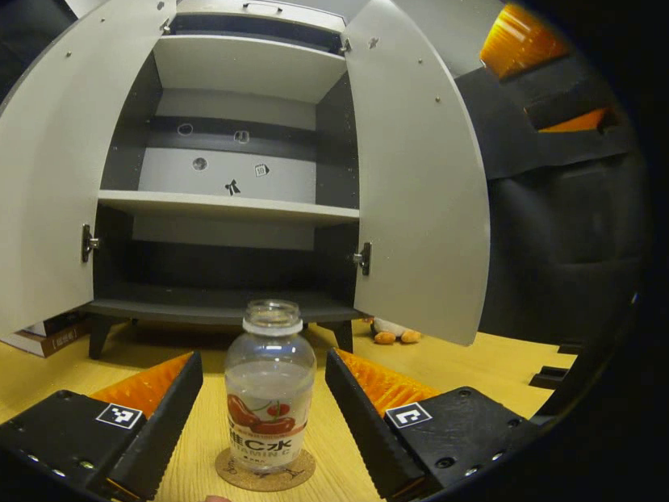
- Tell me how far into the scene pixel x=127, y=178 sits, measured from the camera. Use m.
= 0.38
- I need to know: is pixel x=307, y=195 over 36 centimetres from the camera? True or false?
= true
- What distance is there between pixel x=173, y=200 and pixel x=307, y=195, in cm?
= 41
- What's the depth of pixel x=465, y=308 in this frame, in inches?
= 10
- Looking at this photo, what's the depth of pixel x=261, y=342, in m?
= 0.14
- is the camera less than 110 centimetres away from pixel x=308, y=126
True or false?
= true
